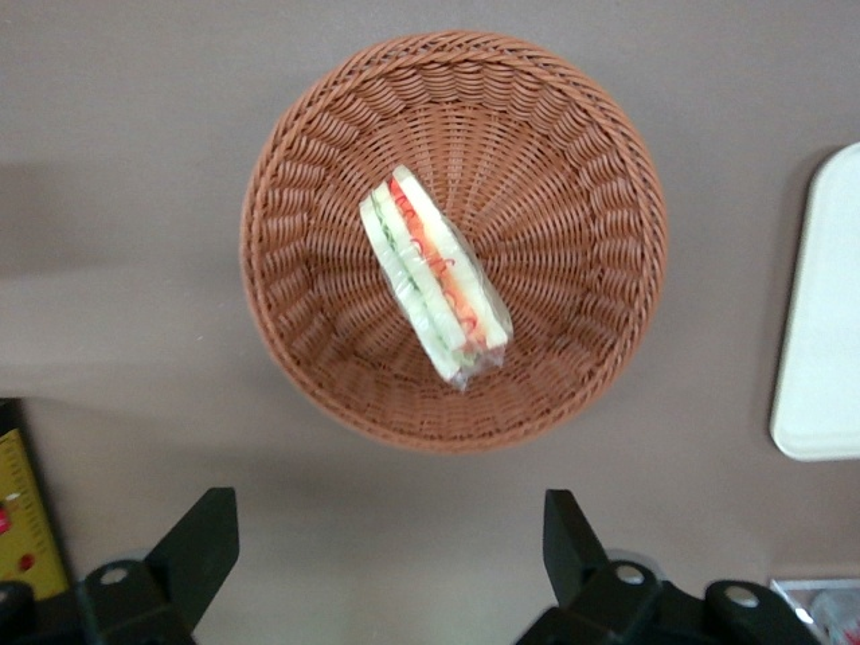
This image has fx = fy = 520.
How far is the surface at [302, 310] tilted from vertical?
29°.

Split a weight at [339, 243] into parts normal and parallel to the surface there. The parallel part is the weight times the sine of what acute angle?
7°.

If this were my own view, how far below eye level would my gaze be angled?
72°.

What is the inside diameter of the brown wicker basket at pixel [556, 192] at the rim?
27.1 cm.

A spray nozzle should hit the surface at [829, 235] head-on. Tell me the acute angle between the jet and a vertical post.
1°.

